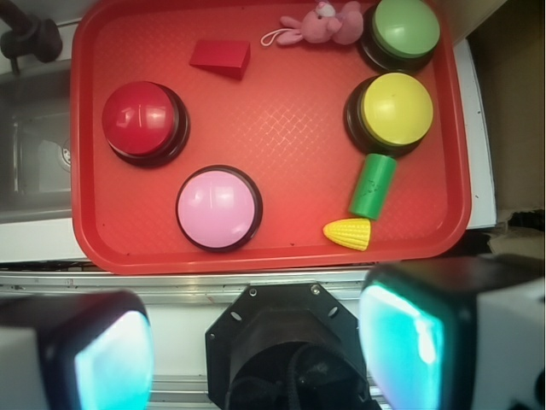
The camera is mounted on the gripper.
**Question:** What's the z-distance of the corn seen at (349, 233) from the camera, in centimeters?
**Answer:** Close to 27.3 cm.

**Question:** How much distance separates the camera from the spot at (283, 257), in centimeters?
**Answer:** 27.8 cm or so.

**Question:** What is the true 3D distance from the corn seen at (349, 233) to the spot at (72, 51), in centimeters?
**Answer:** I'd say 35.2 cm.

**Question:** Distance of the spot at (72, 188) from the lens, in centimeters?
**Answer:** I'd estimate 28.5 cm.

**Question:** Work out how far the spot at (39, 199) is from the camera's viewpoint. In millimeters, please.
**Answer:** Looks like 301 mm.

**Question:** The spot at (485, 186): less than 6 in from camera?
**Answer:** no

